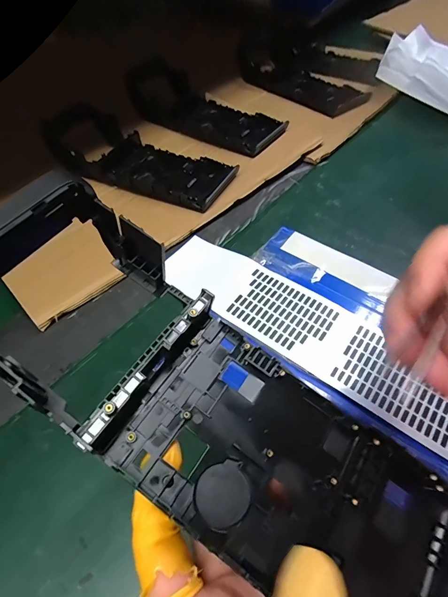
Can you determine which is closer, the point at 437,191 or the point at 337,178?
the point at 337,178

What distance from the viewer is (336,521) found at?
5.14 inches

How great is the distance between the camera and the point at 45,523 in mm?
203

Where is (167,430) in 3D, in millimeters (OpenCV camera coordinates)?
(-22, 53, 136)

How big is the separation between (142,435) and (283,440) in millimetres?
58

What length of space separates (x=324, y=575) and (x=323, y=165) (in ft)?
1.336

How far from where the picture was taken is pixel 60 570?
7.49 inches

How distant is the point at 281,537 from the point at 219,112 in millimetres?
476

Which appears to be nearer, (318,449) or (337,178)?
(318,449)

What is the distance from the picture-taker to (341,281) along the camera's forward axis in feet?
0.971

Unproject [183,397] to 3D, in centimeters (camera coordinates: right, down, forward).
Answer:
(-1.7, 4.1, 14.2)

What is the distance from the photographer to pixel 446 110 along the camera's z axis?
473mm

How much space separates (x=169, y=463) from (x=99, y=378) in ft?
0.422

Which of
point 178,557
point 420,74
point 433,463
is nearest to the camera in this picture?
point 178,557

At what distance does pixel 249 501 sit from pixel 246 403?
0.118 ft

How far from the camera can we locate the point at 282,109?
0.502m

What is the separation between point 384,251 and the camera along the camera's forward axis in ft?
1.071

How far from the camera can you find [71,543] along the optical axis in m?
0.198

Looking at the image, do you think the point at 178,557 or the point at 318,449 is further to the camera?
the point at 318,449

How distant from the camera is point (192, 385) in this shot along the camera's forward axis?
0.145m

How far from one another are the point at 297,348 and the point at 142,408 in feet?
0.483

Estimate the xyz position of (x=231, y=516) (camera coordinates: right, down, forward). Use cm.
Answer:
(0.3, 8.2, 12.7)

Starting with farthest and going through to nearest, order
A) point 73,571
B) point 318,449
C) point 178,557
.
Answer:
1. point 73,571
2. point 318,449
3. point 178,557
